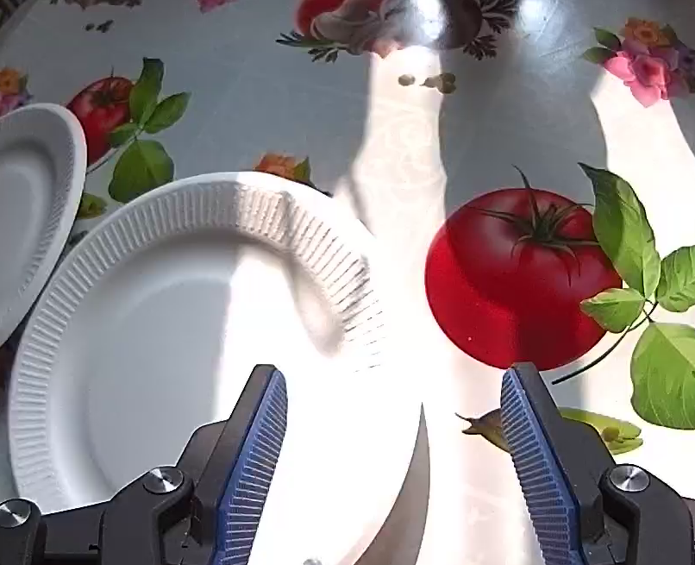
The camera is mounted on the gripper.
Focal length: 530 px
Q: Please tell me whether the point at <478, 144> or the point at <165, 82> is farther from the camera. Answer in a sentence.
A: It would be the point at <165, 82>.
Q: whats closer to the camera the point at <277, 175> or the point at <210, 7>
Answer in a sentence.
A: It looks like the point at <277, 175> is nearer.
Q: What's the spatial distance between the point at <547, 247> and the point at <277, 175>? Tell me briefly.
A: Close to 11.3 cm.
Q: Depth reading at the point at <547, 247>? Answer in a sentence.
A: I'd estimate 17.6 cm.
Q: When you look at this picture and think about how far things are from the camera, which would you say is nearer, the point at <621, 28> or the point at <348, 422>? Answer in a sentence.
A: The point at <348, 422> is nearer.
